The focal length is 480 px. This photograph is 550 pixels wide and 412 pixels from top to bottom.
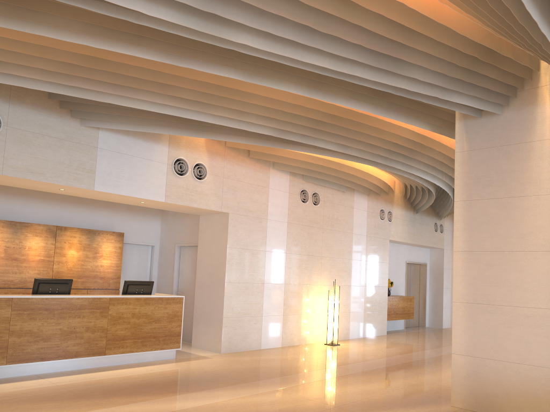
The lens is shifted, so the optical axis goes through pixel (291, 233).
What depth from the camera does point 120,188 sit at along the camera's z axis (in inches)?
288

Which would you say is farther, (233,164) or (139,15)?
(233,164)

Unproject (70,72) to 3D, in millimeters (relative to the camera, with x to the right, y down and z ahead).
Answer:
(-2540, -1853, 5465)

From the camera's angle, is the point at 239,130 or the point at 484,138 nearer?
the point at 484,138

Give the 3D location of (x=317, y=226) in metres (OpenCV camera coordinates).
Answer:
(0.58, -0.17, 10.84)

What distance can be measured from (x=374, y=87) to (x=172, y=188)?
4212 mm

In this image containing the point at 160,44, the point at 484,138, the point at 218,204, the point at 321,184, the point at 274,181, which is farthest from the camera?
the point at 321,184

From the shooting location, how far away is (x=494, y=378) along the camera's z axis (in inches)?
214

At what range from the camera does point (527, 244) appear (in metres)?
5.35

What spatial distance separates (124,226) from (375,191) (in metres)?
6.21

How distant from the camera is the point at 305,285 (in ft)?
34.5

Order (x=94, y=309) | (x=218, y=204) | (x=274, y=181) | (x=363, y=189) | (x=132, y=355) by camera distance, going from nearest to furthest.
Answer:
(x=94, y=309)
(x=132, y=355)
(x=218, y=204)
(x=274, y=181)
(x=363, y=189)

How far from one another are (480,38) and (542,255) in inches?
94.7

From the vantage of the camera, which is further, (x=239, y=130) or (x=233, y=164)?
(x=233, y=164)

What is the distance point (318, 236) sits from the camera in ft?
35.6

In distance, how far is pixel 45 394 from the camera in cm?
546

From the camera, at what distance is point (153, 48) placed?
457 cm

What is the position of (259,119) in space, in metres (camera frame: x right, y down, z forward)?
(-0.45, -1.60, 6.70)

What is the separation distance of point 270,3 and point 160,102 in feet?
8.36

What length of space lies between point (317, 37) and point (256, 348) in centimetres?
648

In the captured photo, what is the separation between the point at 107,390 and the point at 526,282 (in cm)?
504

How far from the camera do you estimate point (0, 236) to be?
318 inches

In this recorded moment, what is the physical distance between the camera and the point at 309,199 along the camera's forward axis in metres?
10.7
